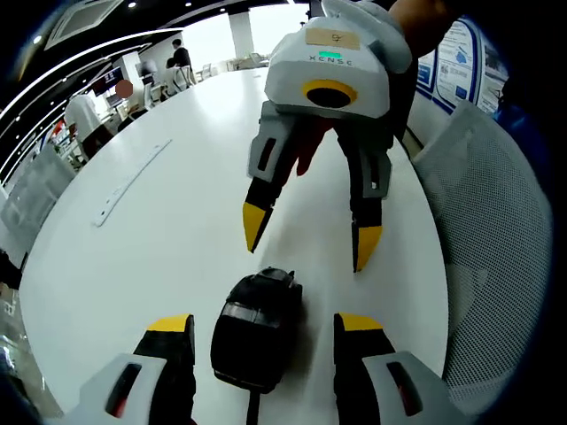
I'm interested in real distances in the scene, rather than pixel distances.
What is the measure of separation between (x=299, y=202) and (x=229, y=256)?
112 millimetres

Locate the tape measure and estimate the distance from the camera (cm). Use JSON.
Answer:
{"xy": [258, 330], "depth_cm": 8.8}

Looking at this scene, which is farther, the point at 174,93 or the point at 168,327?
the point at 174,93

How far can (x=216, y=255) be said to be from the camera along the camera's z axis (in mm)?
210

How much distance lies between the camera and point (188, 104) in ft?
2.199

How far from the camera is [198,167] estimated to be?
0.321m

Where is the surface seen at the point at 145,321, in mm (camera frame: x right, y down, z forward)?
(-149, 114, 162)

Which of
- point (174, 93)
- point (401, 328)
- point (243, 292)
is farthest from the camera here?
point (174, 93)

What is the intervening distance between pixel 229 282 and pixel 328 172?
0.215 metres

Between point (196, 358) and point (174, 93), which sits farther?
point (174, 93)

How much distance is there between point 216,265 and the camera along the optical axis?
202mm

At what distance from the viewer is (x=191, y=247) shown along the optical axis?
0.718 feet

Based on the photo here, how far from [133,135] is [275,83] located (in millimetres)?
786

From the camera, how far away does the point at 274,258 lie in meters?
0.202

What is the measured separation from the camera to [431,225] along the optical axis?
204mm

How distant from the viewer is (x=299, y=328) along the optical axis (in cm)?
15.6

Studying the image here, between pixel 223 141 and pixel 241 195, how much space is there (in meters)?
0.187

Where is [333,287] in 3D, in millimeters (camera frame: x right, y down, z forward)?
(61, 64, 177)
